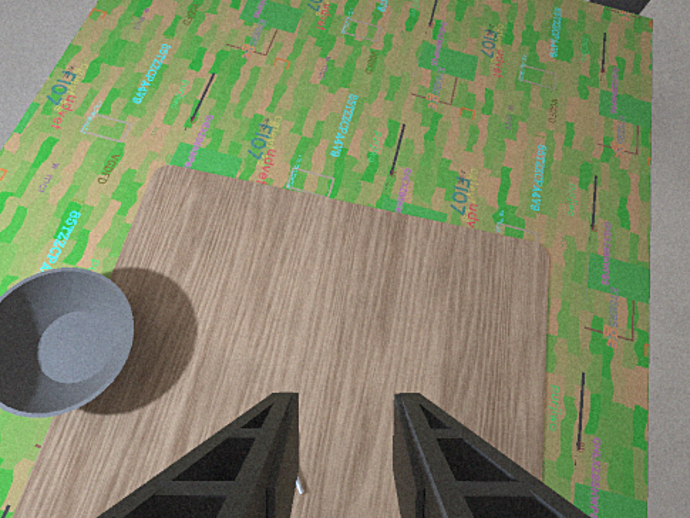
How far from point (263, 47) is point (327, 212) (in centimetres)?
21.5

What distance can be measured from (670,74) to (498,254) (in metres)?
1.904

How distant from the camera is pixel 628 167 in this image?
493 millimetres

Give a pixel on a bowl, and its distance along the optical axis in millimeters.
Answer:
[57, 342], 383 millimeters

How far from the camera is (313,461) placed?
14.53 inches

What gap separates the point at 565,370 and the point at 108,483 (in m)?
0.387

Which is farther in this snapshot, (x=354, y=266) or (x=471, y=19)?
(x=471, y=19)

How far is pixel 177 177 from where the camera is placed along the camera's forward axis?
44.7 centimetres

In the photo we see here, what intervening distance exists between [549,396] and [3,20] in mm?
2094

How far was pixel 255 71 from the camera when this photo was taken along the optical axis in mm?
500

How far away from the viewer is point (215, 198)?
1.451ft

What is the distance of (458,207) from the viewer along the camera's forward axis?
460 mm

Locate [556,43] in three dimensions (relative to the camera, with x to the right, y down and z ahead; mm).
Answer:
(256, -260, 548)

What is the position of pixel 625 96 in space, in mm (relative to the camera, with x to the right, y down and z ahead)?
(326, -189, 527)

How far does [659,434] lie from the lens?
1.305 metres

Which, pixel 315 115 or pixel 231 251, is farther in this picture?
pixel 315 115

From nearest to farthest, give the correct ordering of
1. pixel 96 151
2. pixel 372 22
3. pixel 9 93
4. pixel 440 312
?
pixel 440 312 → pixel 96 151 → pixel 372 22 → pixel 9 93

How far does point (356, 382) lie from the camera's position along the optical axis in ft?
1.288
